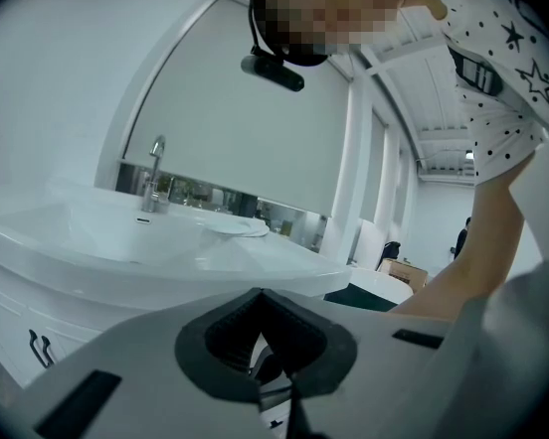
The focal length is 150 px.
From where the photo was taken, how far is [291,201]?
106.7 cm

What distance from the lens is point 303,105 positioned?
0.986 metres

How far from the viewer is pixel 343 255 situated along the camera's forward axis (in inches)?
51.36

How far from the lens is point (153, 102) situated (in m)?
0.495

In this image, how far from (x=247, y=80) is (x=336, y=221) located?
1.283 m

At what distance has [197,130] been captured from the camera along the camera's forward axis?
65.2 cm

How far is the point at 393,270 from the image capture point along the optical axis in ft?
4.914

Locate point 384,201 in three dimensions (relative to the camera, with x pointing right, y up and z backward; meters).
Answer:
(1.523, 0.244, -1.856)

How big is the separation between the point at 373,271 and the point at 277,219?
46.43 inches

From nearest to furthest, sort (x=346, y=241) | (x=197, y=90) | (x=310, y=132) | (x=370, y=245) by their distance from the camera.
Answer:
(x=197, y=90)
(x=310, y=132)
(x=346, y=241)
(x=370, y=245)

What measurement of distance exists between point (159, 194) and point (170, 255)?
0.718 ft

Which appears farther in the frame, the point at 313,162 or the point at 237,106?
the point at 313,162

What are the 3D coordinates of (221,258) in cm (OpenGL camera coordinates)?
(-17.2, -13.0, -46.4)

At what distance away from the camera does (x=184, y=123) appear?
0.608 metres

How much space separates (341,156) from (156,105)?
1.462m

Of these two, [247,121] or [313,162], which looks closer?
[247,121]

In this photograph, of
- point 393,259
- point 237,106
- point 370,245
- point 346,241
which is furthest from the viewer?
point 370,245

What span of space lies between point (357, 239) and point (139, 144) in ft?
8.220

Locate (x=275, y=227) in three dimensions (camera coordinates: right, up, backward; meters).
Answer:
(0.016, -0.087, -1.546)

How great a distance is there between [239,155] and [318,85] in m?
1.028

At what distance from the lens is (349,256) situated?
2068 millimetres

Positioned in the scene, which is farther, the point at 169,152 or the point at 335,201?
the point at 335,201

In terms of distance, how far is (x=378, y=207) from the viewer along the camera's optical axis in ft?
6.267
